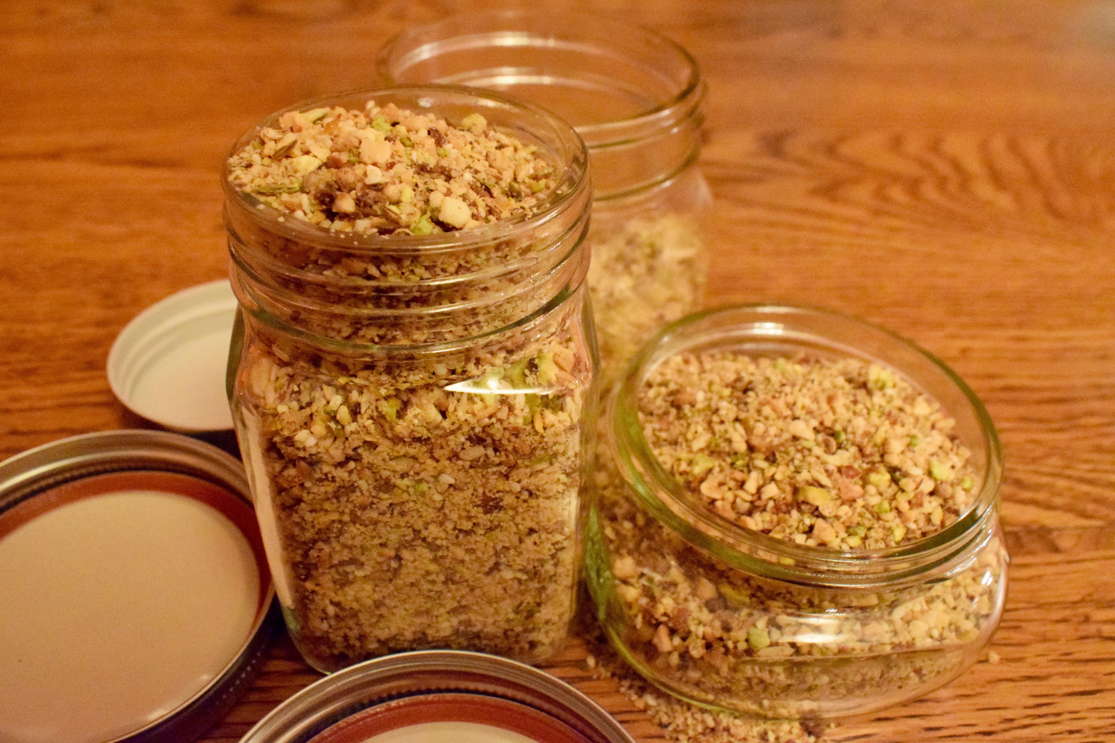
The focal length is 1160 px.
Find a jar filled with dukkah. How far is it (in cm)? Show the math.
Pixel: (416, 367)
Edge pixels: (398, 90), (429, 647)
Apparent size = sqrt((429 - 398)^2 + (647 - 90)^2) = 558 px
Physical size ≈ 11.7 cm
Distance from the camera = focal length * physical size / apparent size = 1160 * 11.7 / 558 = 24.3 cm
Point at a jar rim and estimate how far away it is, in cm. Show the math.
Pixel: (777, 548)
Edge pixels: (617, 384), (991, 521)
Apparent size = sqrt((991 - 617)^2 + (521 - 384)^2) = 398 px
Physical size ≈ 9.4 cm
Distance from the camera = focal length * physical size / apparent size = 1160 * 9.4 / 398 = 27.4 cm
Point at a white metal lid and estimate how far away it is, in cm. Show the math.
Pixel: (177, 360)
Edge pixels: (156, 422), (203, 284)
Apparent size = sqrt((203 - 156)^2 + (422 - 284)^2) = 146 px
Physical size ≈ 4.6 cm
Distance from the camera = focal length * physical size / apparent size = 1160 * 4.6 / 146 = 36.5 cm
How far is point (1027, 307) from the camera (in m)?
0.41
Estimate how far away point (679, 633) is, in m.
0.27
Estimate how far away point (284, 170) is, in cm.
23.9
